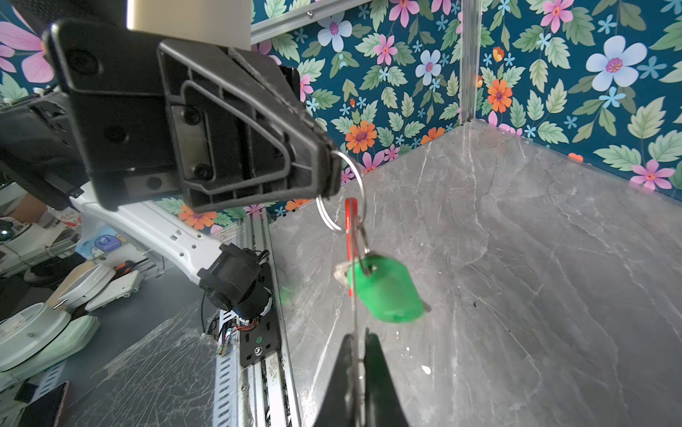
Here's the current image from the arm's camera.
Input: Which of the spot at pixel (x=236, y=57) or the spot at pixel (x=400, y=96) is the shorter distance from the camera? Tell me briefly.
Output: The spot at pixel (x=236, y=57).
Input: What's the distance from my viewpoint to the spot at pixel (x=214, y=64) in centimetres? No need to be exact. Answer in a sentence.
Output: I'd estimate 9 centimeters.
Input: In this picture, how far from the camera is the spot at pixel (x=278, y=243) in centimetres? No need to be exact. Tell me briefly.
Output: Estimated at 63 centimeters.
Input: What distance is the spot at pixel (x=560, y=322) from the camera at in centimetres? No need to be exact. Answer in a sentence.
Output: The camera is 33 centimeters from the spot at pixel (x=560, y=322).
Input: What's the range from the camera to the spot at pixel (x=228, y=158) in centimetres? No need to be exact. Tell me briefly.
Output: Approximately 11 centimeters.
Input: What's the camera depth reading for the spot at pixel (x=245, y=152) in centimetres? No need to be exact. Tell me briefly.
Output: Roughly 11 centimeters from the viewpoint.
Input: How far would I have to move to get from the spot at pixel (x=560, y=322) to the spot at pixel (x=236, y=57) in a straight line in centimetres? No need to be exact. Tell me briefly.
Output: About 47 centimeters apart.
